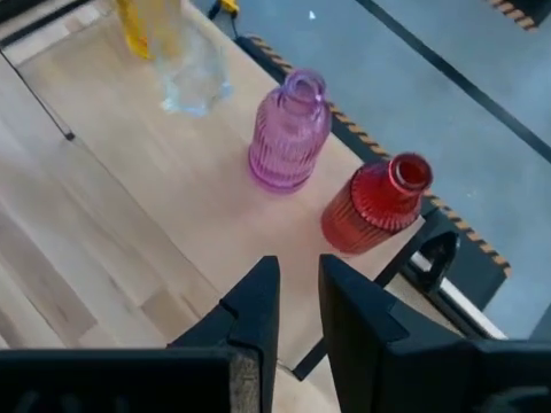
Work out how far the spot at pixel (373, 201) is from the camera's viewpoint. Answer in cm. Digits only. 26.8
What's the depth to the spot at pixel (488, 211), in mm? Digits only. 1543
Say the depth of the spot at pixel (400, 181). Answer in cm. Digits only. 24.7
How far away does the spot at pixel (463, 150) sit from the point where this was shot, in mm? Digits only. 1623
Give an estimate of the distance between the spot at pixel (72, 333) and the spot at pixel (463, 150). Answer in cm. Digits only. 163.9
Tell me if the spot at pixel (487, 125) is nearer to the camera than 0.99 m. nope
